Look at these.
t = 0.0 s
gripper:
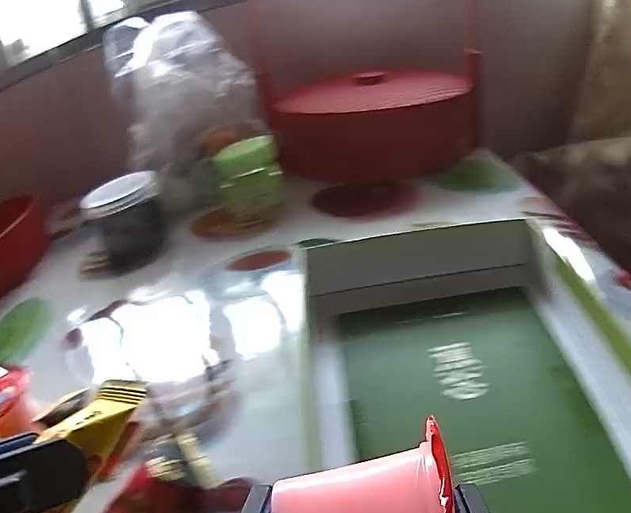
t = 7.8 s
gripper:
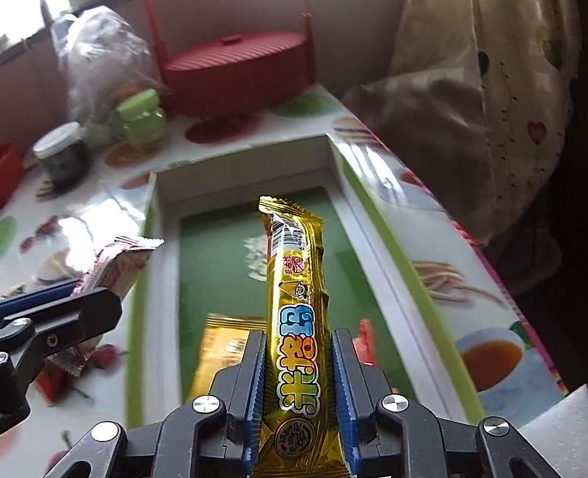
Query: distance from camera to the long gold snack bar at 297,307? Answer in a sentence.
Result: The camera is 11.5 cm from the long gold snack bar at 297,307.
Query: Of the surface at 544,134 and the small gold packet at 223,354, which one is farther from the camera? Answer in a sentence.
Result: The surface at 544,134 is further.
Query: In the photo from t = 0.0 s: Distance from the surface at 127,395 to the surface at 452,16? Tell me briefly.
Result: Approximately 64.6 cm.
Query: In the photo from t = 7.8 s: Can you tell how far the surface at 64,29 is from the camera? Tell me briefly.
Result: Approximately 34.0 cm.
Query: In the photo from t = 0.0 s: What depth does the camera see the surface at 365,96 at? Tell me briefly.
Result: 47.0 cm from the camera.
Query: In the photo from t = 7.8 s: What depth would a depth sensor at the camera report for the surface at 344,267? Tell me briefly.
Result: Roughly 20.8 cm.
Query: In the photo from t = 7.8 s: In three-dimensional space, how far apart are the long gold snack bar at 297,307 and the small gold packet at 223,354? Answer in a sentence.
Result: It's about 6.4 cm.
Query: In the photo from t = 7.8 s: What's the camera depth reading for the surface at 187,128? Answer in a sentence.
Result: It's roughly 40.5 cm from the lens.
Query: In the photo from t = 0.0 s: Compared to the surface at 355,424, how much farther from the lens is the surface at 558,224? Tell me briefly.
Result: 13.3 cm, approximately.
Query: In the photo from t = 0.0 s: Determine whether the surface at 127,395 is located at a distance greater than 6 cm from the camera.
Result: Yes.
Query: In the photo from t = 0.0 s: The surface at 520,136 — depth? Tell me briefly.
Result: 68.3 cm from the camera.
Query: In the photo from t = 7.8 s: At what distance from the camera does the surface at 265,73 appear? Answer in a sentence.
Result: The camera is 38.9 cm from the surface at 265,73.
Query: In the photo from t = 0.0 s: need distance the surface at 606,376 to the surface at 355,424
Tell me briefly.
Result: Around 12.8 cm, point to point.
